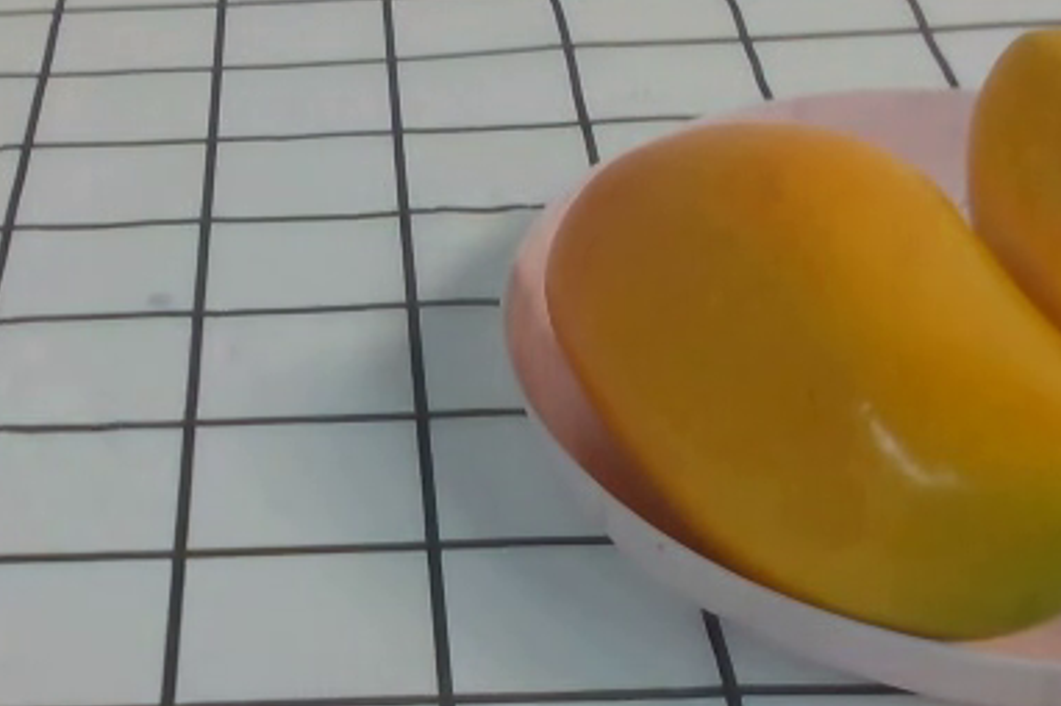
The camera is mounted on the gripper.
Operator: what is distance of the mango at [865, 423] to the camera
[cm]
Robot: It's roughly 25.5 cm from the lens.
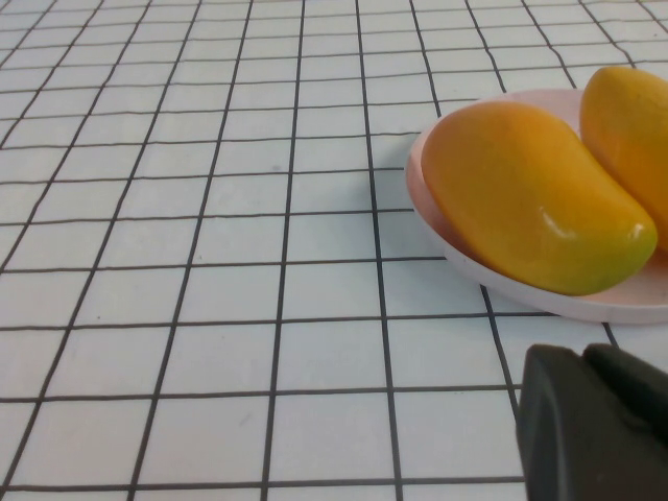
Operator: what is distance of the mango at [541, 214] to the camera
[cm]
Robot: It's roughly 25.5 cm from the lens.
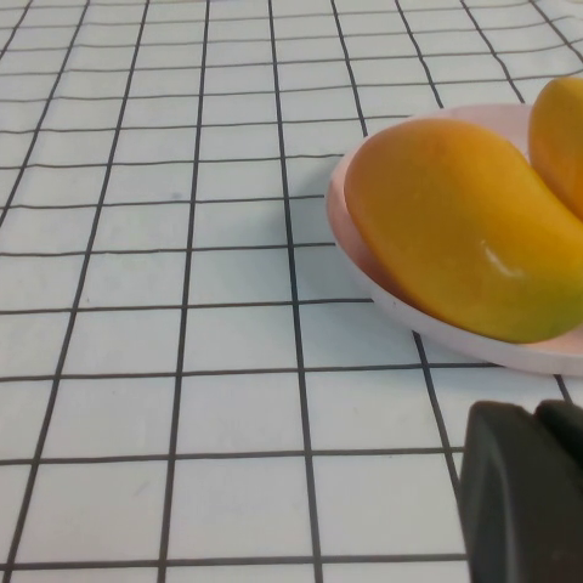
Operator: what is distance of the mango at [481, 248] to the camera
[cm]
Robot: It's roughly 25.7 cm from the lens.
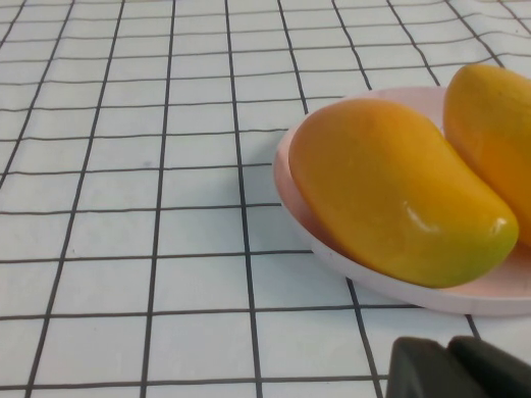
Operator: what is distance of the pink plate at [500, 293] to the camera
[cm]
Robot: It's roughly 28.5 cm from the lens.
